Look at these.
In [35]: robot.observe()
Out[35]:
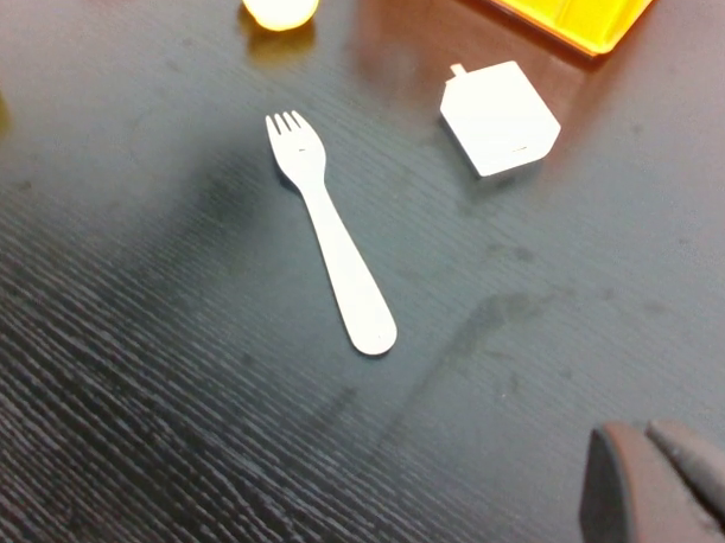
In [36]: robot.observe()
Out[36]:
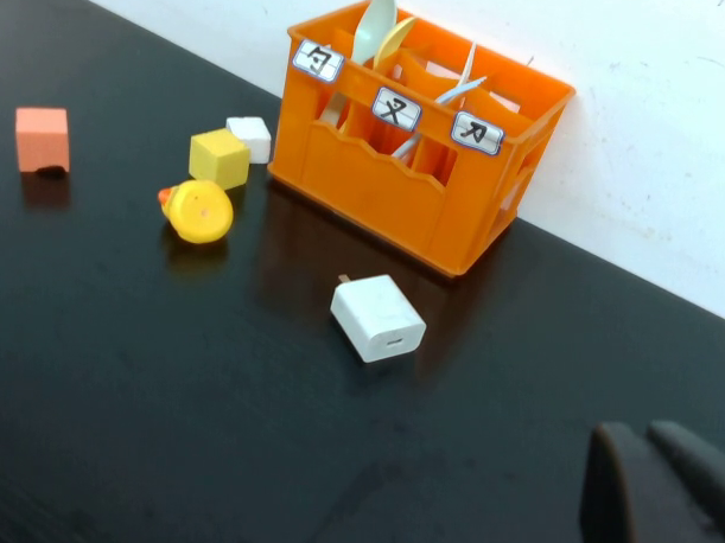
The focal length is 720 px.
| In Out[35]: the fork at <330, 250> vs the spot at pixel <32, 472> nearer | the spot at pixel <32, 472> |
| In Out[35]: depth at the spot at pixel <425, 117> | 42.7cm |
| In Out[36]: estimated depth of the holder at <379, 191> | 56.8cm |
